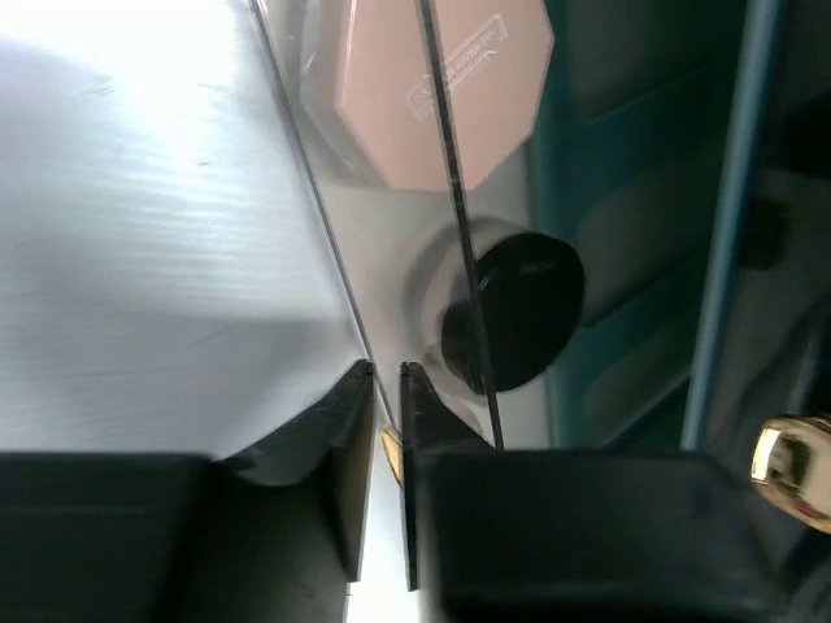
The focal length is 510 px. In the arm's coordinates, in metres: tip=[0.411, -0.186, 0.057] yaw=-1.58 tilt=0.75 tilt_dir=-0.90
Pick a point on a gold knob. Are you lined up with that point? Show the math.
Gold knob: at (792, 457)
Where the gripper would land if lowered straight down: (320, 320)
Error right in the image ≈ 0.087 m
Error up in the image ≈ -0.020 m
Image right, in the arm's axes = (cos(yaw), sin(yaw)) = (cos(-1.58), sin(-1.58)) = (-0.009, -1.000)
Image up, in the arm's axes = (-sin(yaw), cos(yaw)) = (1.000, -0.009)
Move = error right * image right + error up * image up = 0.087 * (-0.009, -1.000) + (-0.020) * (1.000, -0.009) = (-0.021, -0.087) m
Target = tip + move = (0.411, -0.186) + (-0.021, -0.087) = (0.390, -0.273) m
Distance to move = sqrt((-0.021)^2 + (-0.087)^2) = 0.089 m
Lined up (within 0.02 m)? 0.089 >= 0.02, so no
